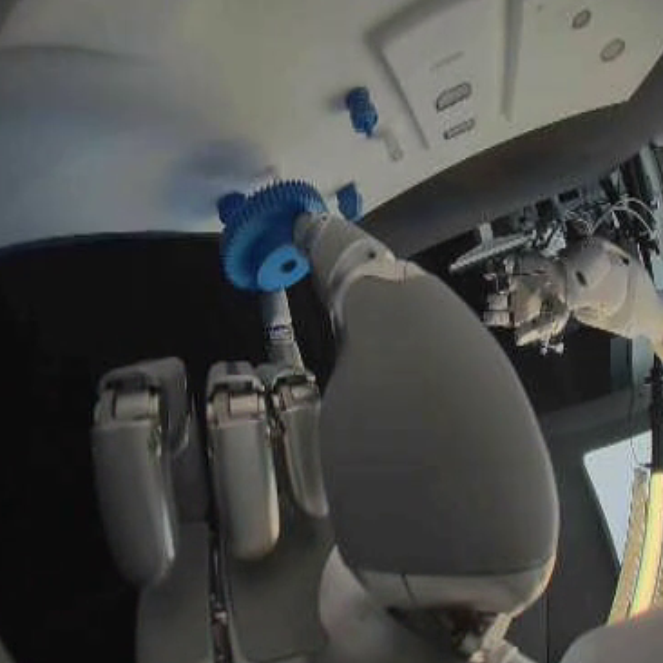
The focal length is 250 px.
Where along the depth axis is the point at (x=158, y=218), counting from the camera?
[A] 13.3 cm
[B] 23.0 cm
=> A
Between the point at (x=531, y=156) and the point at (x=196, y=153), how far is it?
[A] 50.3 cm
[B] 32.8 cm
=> B
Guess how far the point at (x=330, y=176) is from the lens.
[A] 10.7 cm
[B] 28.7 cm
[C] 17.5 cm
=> C
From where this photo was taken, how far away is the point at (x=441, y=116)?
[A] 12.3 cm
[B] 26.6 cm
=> A
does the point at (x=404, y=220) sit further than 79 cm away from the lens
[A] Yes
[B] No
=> B
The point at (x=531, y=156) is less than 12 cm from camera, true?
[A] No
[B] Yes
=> A
